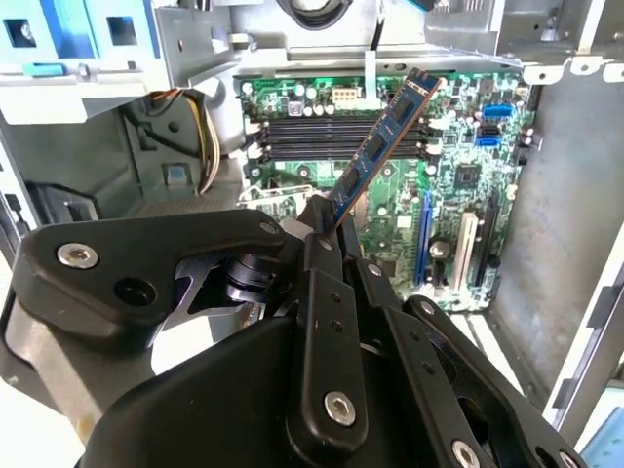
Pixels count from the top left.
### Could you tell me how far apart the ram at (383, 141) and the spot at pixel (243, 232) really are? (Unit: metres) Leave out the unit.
0.06

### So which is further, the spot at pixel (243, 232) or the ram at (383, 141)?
ram at (383, 141)

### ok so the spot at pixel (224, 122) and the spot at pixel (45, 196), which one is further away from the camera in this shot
spot at pixel (224, 122)

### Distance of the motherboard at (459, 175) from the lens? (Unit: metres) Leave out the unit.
0.34

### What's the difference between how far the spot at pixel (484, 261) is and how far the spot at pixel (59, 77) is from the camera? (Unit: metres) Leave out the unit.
0.20

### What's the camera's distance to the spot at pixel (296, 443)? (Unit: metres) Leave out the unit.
0.06

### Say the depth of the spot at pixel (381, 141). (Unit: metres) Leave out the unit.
0.14

